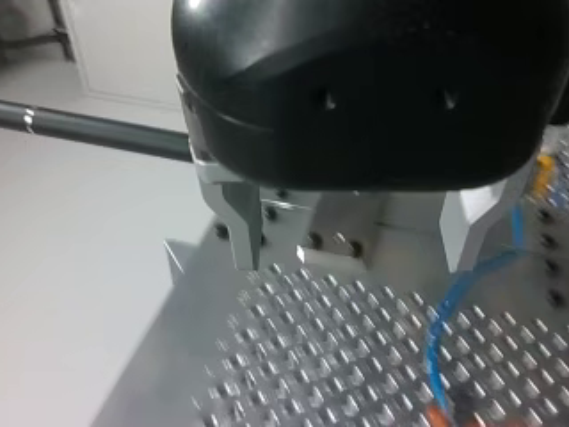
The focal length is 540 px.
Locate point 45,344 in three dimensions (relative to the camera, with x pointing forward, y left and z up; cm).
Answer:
(120.0, 51.7, -28.4)

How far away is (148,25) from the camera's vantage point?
5.697ft

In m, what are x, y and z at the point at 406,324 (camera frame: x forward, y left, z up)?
(0.344, -0.079, -0.072)

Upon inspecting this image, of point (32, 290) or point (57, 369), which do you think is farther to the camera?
point (32, 290)

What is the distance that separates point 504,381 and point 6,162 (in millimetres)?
1697

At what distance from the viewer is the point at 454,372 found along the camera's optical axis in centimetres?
31.6

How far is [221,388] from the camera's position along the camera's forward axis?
0.309m

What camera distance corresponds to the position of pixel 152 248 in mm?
1413

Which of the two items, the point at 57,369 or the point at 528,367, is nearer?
the point at 528,367

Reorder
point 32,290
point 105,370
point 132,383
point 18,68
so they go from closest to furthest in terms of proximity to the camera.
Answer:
1. point 132,383
2. point 105,370
3. point 32,290
4. point 18,68

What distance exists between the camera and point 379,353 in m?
0.326

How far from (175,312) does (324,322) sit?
9.7 centimetres

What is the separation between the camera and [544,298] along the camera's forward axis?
1.186 feet

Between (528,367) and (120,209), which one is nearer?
(528,367)

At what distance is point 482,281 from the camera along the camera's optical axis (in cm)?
37.4

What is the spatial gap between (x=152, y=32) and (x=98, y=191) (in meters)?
0.542

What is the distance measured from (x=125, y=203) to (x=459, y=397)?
1362 millimetres

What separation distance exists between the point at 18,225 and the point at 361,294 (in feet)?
4.416

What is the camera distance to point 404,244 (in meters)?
0.403

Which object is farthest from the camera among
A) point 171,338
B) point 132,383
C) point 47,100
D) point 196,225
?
point 47,100

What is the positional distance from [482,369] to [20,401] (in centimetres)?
104.9

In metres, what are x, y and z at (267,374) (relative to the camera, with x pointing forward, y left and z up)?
(0.316, 0.010, -0.095)

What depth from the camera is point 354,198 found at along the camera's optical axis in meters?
0.439
